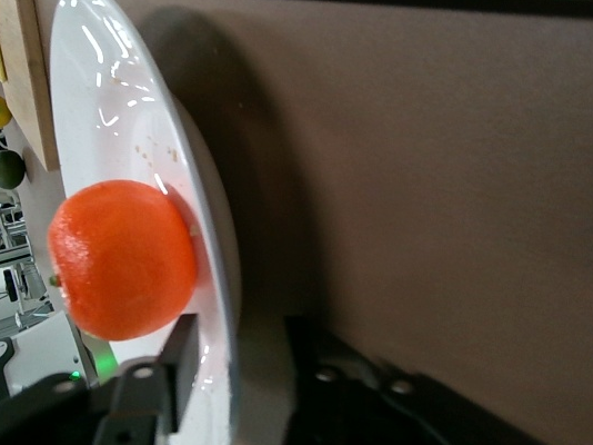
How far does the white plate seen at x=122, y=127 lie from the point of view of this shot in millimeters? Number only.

240

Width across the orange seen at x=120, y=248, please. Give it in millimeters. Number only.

59

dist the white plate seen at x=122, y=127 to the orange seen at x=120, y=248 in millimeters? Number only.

87

